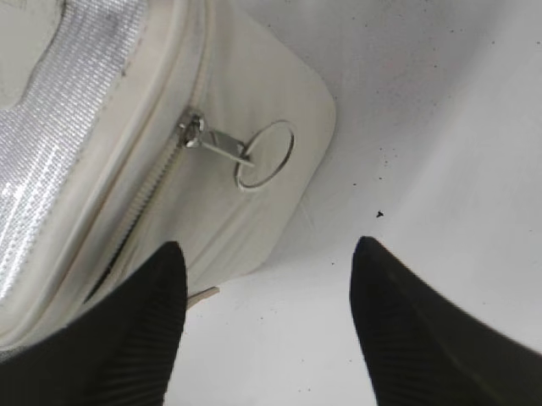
<question>I wonder if the spot at (406, 193) is further away from the camera than the spot at (212, 385). Return JSON.</question>
<answer>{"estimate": false}</answer>
<question>Depth comparison between the spot at (78, 27) and the spot at (511, 16): which is farther? Return JSON.</question>
<answer>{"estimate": "spot at (511, 16)"}</answer>
<question>What is the depth value of the spot at (127, 143) (cm)? Return JSON.</question>
<answer>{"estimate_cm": 11.0}</answer>
<question>Camera distance of the spot at (171, 393) (cm)? Return JSON.</question>
<answer>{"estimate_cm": 25.1}</answer>
<question>How far away from the viewer does the spot at (301, 266) sit (cm)? Return JSON.</question>
<answer>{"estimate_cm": 22.1}</answer>
<question>The spot at (78, 27) from the spot at (301, 266), distance (cm)? Return JSON.</question>
<answer>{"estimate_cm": 15.0}</answer>
